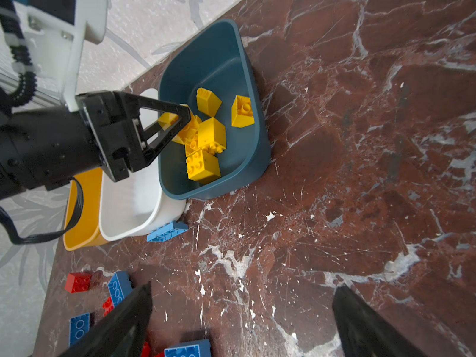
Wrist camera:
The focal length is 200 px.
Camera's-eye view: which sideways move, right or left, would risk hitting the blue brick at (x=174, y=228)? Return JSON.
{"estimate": "left"}

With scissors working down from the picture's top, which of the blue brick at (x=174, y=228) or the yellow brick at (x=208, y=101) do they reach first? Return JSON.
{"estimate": "the yellow brick"}

